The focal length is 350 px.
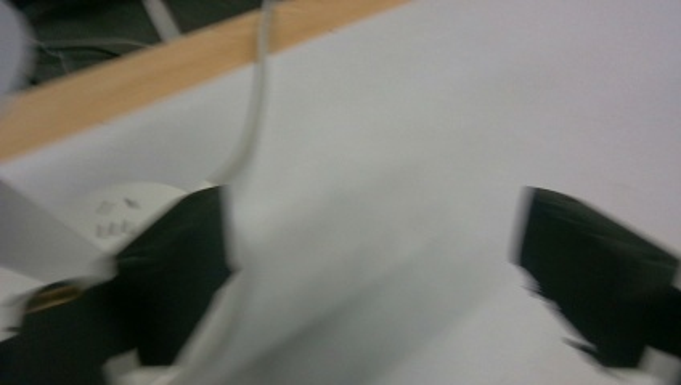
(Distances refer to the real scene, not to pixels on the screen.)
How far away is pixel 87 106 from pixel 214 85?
0.11 metres

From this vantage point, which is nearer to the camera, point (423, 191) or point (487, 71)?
point (423, 191)

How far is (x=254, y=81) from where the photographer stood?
277 millimetres

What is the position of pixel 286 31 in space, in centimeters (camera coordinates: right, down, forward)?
(-4.9, -14.8, 31.7)

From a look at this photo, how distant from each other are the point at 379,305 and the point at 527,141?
0.16 metres

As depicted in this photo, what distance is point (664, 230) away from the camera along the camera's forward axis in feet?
0.70

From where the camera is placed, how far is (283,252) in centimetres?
20.5

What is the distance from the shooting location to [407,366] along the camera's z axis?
0.573 feet

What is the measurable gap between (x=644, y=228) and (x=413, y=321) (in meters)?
0.16

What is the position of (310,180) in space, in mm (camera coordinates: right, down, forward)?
(-20, -8, 231)

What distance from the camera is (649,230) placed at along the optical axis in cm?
21.4

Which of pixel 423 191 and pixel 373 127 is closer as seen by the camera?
pixel 423 191

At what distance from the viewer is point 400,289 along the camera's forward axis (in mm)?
194

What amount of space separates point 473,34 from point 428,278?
233mm

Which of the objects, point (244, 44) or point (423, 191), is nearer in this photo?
point (423, 191)

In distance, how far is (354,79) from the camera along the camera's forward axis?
28.1cm

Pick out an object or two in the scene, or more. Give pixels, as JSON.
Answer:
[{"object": "cord", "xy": [257, 103]}]

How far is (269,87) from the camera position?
0.904ft
